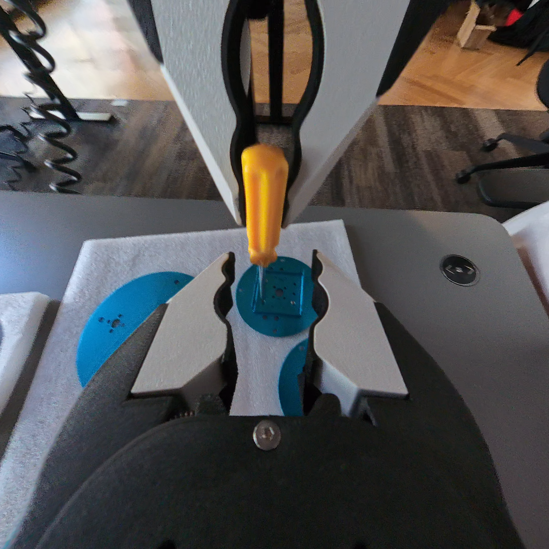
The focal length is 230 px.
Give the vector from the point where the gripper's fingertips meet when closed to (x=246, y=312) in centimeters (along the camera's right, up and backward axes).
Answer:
(-2.5, -4.8, -5.2)

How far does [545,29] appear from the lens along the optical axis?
1959 millimetres

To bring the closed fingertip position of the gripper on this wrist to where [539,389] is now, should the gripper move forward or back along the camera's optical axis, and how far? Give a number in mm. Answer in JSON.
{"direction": "forward", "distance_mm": 23}

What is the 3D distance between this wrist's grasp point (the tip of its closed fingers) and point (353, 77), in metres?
0.10

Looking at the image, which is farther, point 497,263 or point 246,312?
point 497,263

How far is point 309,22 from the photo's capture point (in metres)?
0.07

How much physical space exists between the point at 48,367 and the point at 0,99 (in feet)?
9.32

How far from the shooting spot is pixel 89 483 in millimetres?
44

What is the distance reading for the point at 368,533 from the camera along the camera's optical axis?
0.125 ft

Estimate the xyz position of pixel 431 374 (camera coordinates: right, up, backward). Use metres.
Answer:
(0.045, -0.029, -0.066)

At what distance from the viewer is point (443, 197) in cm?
122.7

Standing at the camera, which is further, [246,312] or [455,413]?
[246,312]

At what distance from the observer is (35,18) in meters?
0.32

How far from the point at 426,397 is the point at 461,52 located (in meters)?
3.23

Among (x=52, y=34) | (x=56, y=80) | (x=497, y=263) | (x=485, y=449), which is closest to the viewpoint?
(x=485, y=449)

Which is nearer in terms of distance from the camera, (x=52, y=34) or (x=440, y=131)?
(x=440, y=131)

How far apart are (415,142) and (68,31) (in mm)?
3567

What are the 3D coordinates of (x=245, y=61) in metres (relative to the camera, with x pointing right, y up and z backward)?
(-0.012, 0.088, -0.095)

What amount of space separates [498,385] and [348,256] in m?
0.15

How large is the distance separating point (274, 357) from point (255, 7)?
194mm

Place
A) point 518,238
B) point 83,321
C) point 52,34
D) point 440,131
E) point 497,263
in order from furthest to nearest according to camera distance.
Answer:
point 52,34, point 440,131, point 518,238, point 497,263, point 83,321

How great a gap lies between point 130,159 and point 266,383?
1702 millimetres

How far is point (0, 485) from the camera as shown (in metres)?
0.15

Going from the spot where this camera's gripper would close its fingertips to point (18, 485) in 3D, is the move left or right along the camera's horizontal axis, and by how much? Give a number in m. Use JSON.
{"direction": "left", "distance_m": 0.170}

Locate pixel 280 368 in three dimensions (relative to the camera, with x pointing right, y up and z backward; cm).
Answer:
(0.5, -7.5, -18.4)

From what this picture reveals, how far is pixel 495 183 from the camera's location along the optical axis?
1.372ft

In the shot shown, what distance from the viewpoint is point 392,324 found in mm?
83
